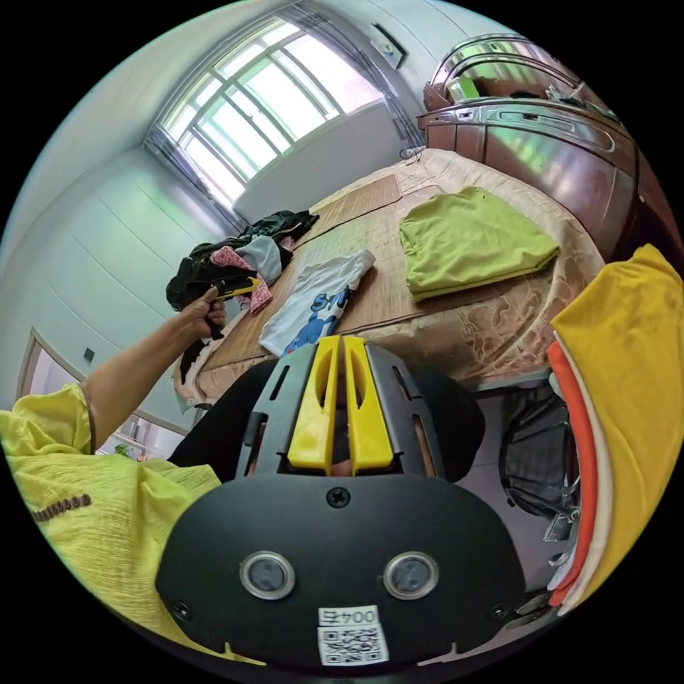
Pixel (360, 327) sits 46 cm from the camera.
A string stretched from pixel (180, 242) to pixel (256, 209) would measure 119 cm.
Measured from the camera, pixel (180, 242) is 188 cm away.
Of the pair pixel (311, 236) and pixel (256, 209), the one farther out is pixel (256, 209).
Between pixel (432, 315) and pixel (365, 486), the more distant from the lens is pixel (432, 315).
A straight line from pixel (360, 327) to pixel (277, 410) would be 39 cm long.
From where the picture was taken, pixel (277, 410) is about 7 cm away.
